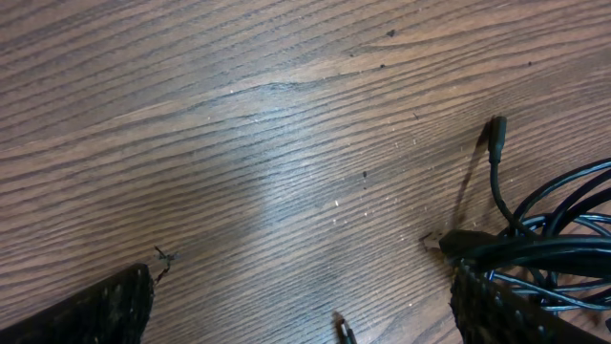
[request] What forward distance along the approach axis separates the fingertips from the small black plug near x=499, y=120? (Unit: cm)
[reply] 13.0 centimeters
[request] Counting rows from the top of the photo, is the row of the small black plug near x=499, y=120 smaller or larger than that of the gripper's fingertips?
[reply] Smaller
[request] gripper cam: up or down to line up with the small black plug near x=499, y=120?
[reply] Up
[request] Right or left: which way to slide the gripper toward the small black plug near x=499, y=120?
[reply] Right
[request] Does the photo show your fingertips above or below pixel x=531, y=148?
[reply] Below
